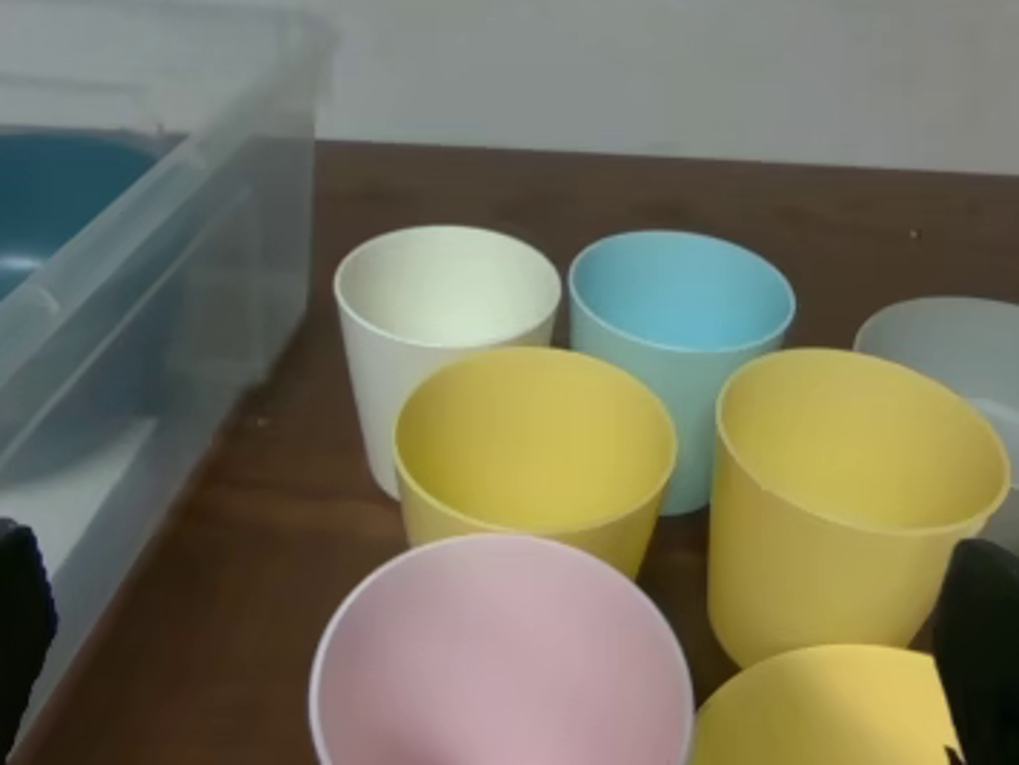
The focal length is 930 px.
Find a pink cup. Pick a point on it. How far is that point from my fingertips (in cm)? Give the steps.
Where the fingertips would meet: at (476, 609), depth ≈ 9.5 cm
Pink cup: at (502, 674), depth ≈ 23.0 cm
Forward = object depth − fingertip depth = 23.0 − 9.5 = 13.5 cm
Right of the fingertips ≈ 0.6 cm
Down from the fingertips ≈ 6.6 cm
Straight-line distance = √(forward² + right² + down²) = √(13.5² + 0.6² + 6.6²) = 15.0 cm
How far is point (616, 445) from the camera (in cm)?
27.6
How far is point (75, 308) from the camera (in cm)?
20.0
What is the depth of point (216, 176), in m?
0.277
